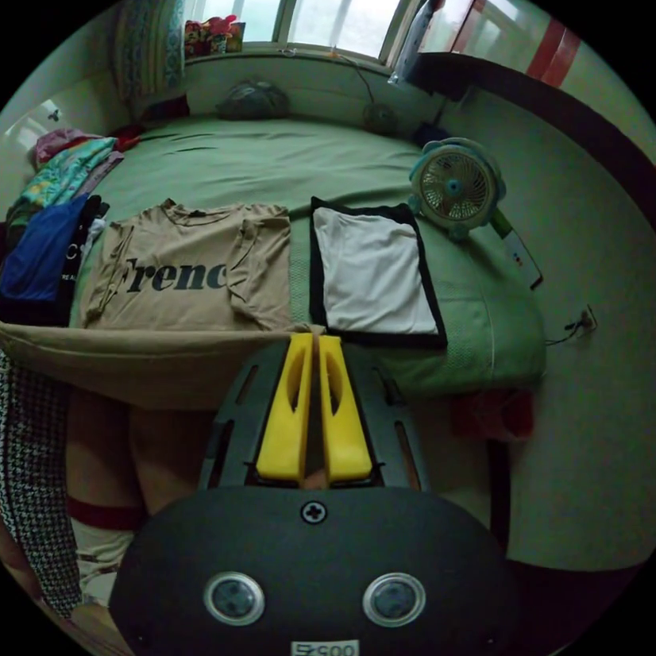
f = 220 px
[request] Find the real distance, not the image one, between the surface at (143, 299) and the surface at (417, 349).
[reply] The distance is about 61.3 cm.
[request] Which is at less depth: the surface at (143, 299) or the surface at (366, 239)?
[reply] The closer one is the surface at (143, 299).
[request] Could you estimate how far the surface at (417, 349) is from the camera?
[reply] Depth: 46.4 cm.
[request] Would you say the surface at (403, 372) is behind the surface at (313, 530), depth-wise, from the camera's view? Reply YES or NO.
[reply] YES.
